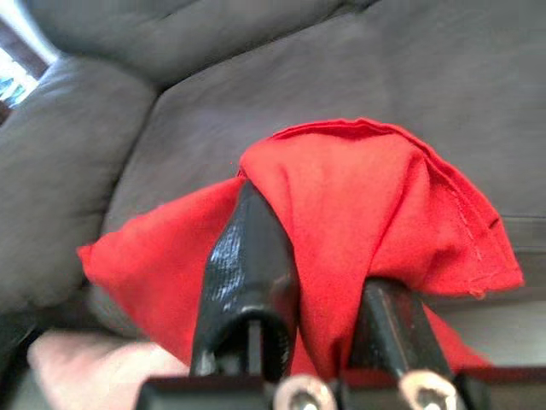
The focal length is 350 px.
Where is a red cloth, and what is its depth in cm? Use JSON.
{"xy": [364, 198], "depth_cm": 6.3}
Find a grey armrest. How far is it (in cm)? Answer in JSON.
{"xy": [66, 141], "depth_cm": 58.3}
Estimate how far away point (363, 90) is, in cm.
45.6
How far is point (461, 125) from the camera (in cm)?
36.3
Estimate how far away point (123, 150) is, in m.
0.638
